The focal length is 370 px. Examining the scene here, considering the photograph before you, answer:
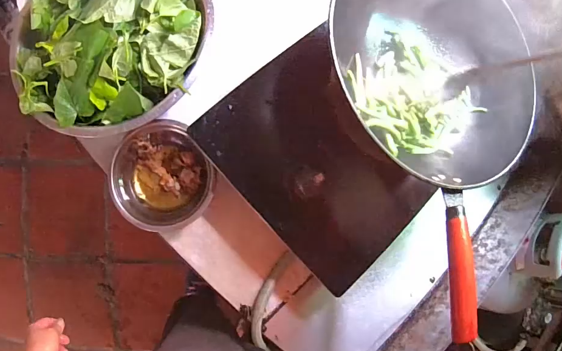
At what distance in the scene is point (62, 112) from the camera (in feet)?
1.554

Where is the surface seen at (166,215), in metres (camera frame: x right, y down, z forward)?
(-0.178, 0.062, 0.561)

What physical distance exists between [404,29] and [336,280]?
0.400 m

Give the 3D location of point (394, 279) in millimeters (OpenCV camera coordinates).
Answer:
(219, 201, 679)

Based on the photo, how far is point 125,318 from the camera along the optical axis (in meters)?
1.185

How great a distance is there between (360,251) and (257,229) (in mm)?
173

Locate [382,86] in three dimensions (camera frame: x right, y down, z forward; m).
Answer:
(0.138, -0.121, 0.487)

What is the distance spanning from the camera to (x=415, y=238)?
69.1 cm

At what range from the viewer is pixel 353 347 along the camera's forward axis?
64.3 centimetres

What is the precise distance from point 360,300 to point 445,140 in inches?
13.19

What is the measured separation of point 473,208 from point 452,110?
1.172ft

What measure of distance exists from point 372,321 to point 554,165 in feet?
1.720

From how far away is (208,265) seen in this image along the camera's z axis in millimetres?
595

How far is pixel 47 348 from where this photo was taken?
445mm

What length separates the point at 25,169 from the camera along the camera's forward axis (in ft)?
3.854

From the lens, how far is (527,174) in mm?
694

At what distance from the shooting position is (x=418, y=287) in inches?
26.85
